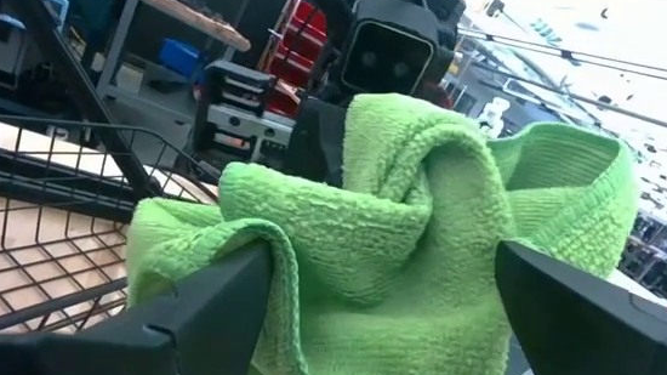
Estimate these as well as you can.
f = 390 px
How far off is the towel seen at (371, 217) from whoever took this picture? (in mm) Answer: It's 103 millimeters away.
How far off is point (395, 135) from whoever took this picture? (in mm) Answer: It's 109 millimeters away.
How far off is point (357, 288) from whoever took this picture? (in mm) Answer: It's 110 millimeters away.
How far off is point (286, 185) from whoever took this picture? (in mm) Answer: It's 107 millimeters away.
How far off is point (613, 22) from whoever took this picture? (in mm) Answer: It's 3865 millimeters away.
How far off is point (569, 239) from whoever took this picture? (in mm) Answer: It's 99 millimeters away.
